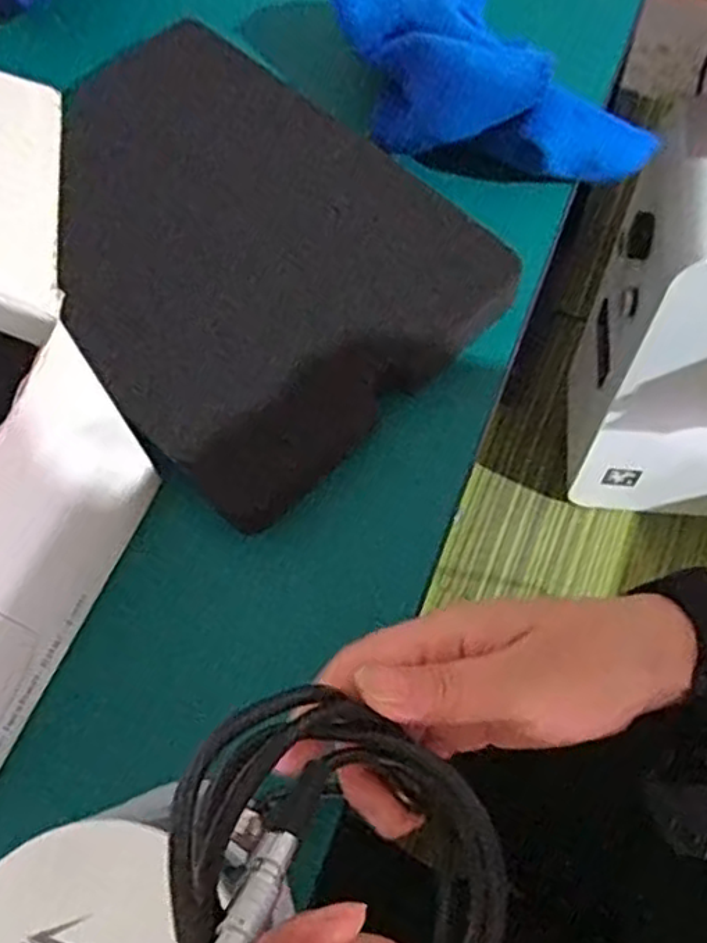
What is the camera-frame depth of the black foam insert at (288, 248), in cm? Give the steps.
Edges: (65, 97), (380, 415)
Physical size across the view ≈ 23.2 cm
Size in pixels = √((380 − 65)² + (415 − 97)²) = 448 px
Focal length ≈ 820 px
Depth = focal length × physical size ÷ size in pixels = 820 × 23.2 ÷ 448 = 42.5 cm
